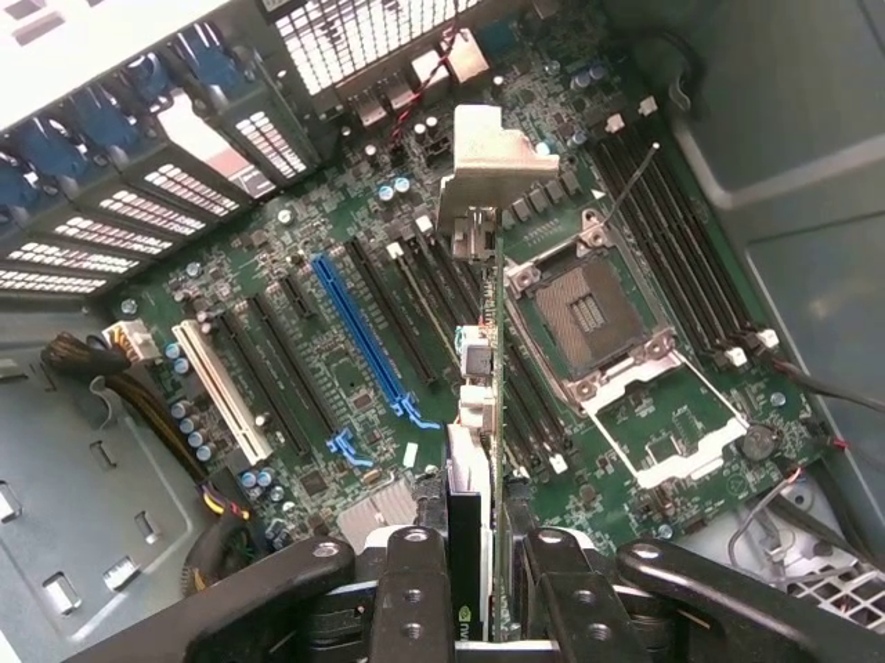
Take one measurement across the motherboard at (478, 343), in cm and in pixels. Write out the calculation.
Physical size: about 30.6 cm
Endpoints: (238, 480), (711, 212)
Size in the image = sqrt((711 - 238)^2 + (480 - 212)^2) = 544 px
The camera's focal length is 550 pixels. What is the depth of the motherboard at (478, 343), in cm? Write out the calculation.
Depth = focal length * physical size / size in the image = 550 * 30.6 / 544 = 30.9 cm
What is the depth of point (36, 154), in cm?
17.9
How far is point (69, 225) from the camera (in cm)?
21.1
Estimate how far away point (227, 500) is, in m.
0.271
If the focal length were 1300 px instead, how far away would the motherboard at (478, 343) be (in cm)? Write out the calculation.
Depth = focal length * physical size / size in the image = 1300 * 30.6 / 544 = 73.1 cm
